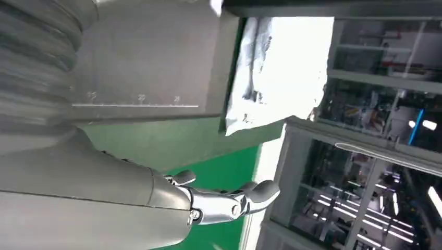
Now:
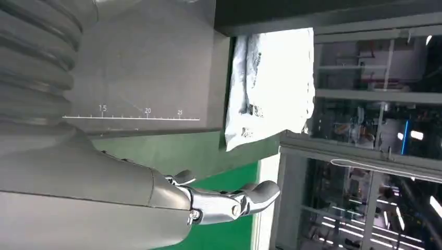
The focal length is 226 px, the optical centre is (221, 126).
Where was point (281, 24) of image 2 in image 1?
[295, 10]
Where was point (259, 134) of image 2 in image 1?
[261, 121]
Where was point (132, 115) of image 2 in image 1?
[124, 102]
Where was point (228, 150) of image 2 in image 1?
[227, 134]
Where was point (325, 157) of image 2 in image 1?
[330, 140]
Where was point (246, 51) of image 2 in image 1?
[256, 32]
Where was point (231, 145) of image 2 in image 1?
[231, 130]
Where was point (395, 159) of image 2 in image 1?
[401, 149]
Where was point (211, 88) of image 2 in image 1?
[214, 73]
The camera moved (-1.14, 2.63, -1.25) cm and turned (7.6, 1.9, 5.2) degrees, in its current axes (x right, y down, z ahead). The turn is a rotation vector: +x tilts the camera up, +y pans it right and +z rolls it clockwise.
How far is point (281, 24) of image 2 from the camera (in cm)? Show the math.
Match in image 1: (295, 10)
Lens distortion: small
Without the rotation = (295, 10) rotated by (-7.6, -1.9, -5.2) degrees = (274, 41)
Shift in y = 41 - 24 = 17 px
Pixels from centre = 41 - 126 = -85 px
Depth = (focal length * move down - pixels from centre * move ahead) / shift = (226 * 2.63 - (-85) * (-1.25)) / 17 = (594.38 - 106.25) / 17 = 488.13 / 17 = 28.7 cm
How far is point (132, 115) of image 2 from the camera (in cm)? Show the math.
Match in image 1: (124, 102)
Lens distortion: small
Without the rotation = (124, 102) rotated by (-7.6, -1.9, -5.2) degrees = (115, 141)
Shift in y = 141 - 115 = 26 px
Pixels from centre = 141 - 126 = 15 px
Depth = (focal length * move down - pixels from centre * move ahead) / shift = (226 * 2.63 - 15 * (-1.25)) / 26 = (594.38 - (-18.75)) / 26 = 613.13 / 26 = 23.6 cm
